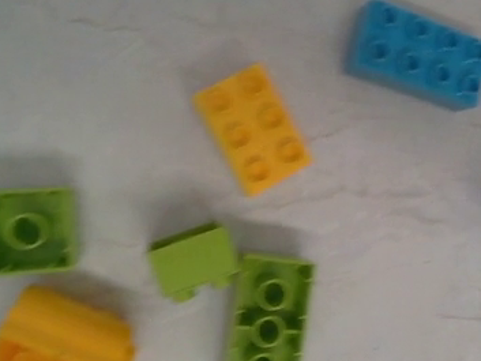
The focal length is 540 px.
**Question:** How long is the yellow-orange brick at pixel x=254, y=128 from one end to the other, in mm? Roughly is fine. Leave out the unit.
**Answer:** 48

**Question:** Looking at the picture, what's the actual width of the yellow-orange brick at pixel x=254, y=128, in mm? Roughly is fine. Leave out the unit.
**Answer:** 32

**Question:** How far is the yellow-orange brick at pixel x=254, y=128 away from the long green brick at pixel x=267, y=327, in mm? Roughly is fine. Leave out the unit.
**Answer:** 85

